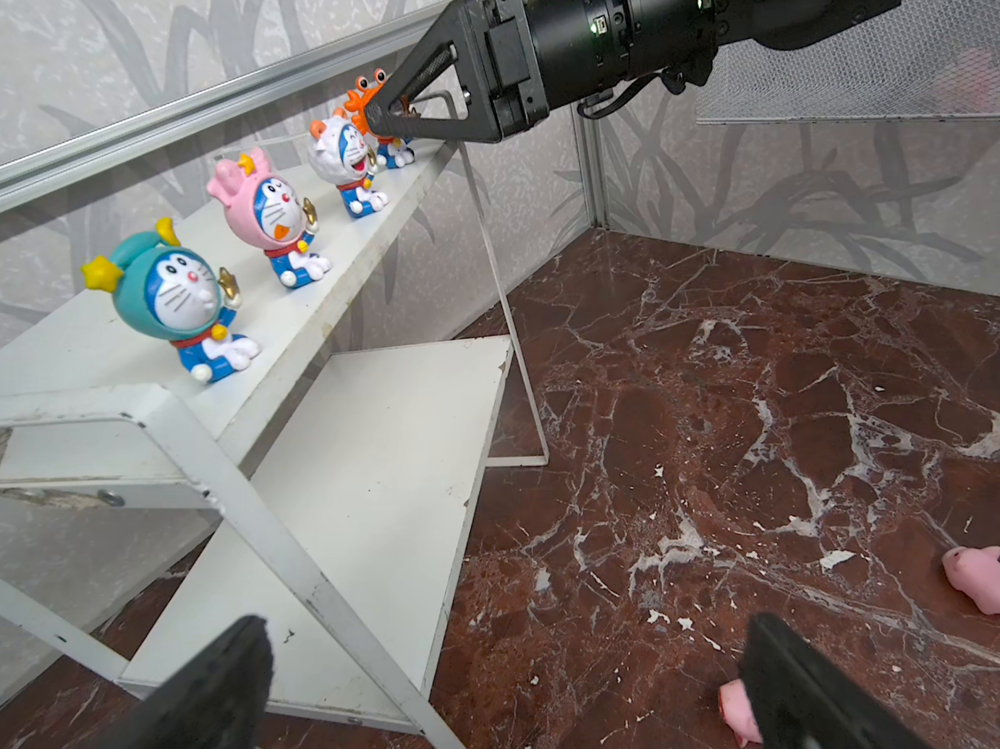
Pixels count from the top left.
Operator: sideways and vertical correction to aim the gripper at the teal-hatted blue figurine located at (174, 301)? Answer in a sentence.
Robot: Aligning the claw with the teal-hatted blue figurine located at (174, 301) in the gripper frame takes 0.100 m to the left and 0.037 m up.
Operator: To grab the pink pig located at (975, 572), do I steer left or right? Answer in a sentence.
Robot: With the gripper as reference, the pink pig located at (975, 572) sits to the right.
Operator: What forward distance along the gripper's pointing direction separates the fingertips from the teal-hatted blue figurine located at (174, 301)? Answer in a sentence.
Robot: In the gripper's forward direction, the gap from the tips to the teal-hatted blue figurine located at (174, 301) measures 0.081 m.
Operator: How far forward along the gripper's axis does the pink pig located at (975, 572) sit relative to the gripper's fingertips? Answer in a sentence.
Robot: Only counting the approach direction, the pink pig located at (975, 572) is forward of the fingertip plane by 0.180 m.
